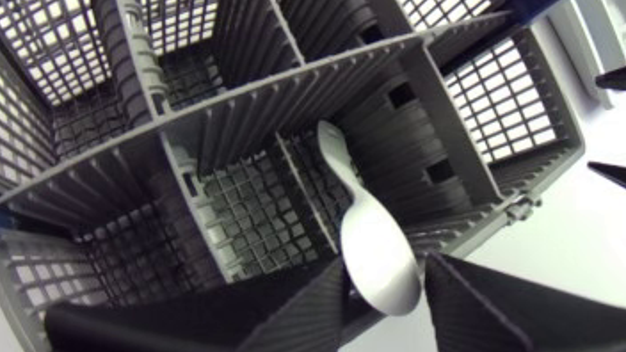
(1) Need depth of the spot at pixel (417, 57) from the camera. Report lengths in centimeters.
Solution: 14.9
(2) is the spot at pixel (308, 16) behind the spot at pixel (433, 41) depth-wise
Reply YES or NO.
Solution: YES.
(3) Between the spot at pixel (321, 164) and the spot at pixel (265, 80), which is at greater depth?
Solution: spot at pixel (321, 164)
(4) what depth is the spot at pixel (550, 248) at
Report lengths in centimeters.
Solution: 28.7
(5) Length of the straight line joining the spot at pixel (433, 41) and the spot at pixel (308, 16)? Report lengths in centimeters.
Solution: 6.9
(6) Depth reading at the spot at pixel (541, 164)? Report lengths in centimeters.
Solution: 15.9
